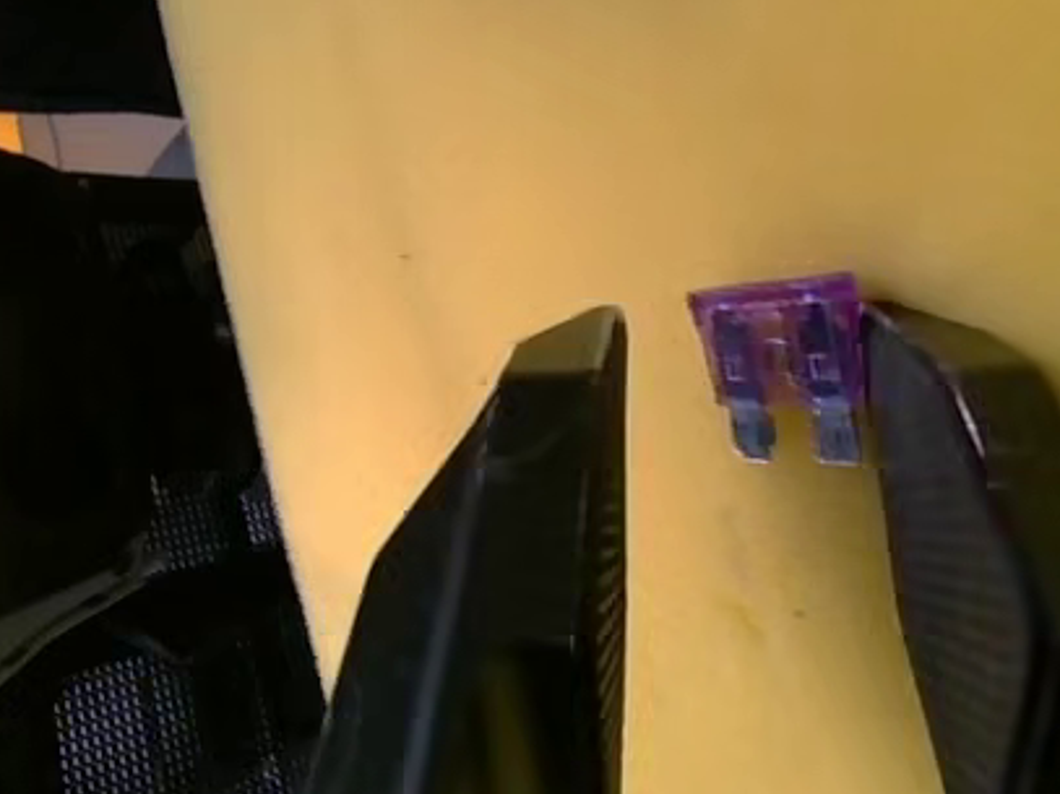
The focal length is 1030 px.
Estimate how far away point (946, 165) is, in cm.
9.0
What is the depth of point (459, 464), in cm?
7.2
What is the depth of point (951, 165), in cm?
9.0
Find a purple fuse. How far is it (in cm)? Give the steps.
Location: (785, 355)
Edge pixels: (714, 381), (862, 368)
Size in the image = √((862 − 714)² + (381 − 368)²) = 149 px
Real size ≈ 1.5 cm
Depth = focal length × real size / size in the image = 1030 × 1.5 / 149 = 10.4 cm
